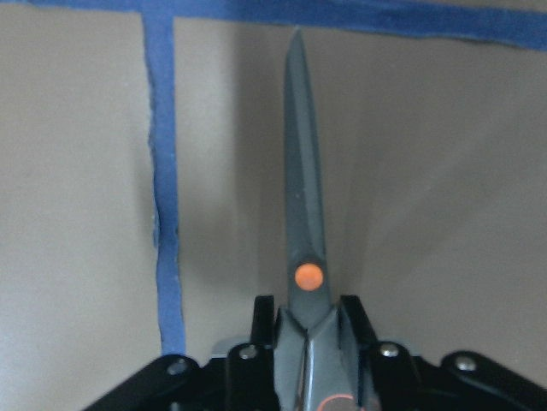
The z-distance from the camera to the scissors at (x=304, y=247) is fifteen centimetres.
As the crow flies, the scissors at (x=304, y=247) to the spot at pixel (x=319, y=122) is five centimetres.
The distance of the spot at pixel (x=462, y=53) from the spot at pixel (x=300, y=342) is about twelve centimetres.
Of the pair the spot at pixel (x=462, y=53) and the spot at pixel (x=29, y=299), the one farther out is the spot at pixel (x=29, y=299).
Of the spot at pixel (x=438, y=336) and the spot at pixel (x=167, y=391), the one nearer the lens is the spot at pixel (x=167, y=391).
